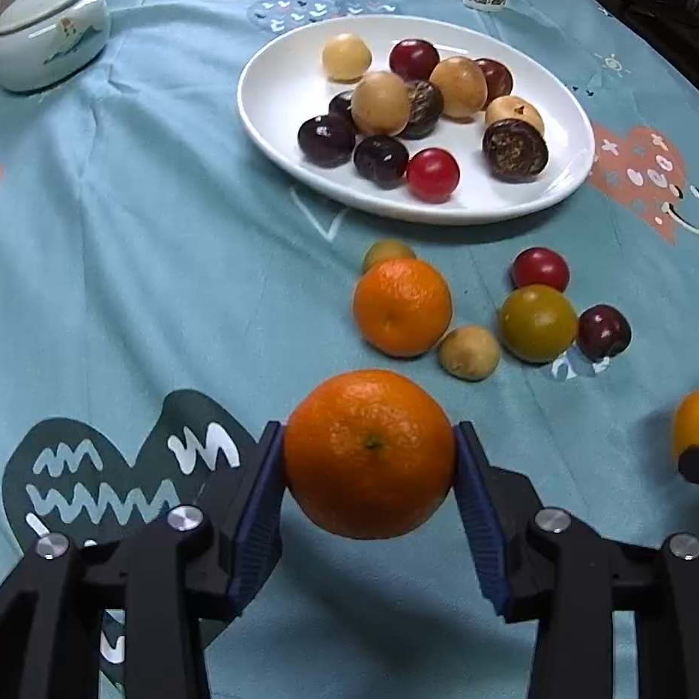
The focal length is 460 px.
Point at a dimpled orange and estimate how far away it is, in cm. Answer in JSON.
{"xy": [369, 454], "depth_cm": 9.9}
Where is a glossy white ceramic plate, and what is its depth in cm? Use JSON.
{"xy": [563, 192], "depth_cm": 24.6}
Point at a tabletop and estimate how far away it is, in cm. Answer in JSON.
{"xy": [128, 259], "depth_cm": 23.5}
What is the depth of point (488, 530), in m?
0.08
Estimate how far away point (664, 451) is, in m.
0.21
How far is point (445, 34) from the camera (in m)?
0.35
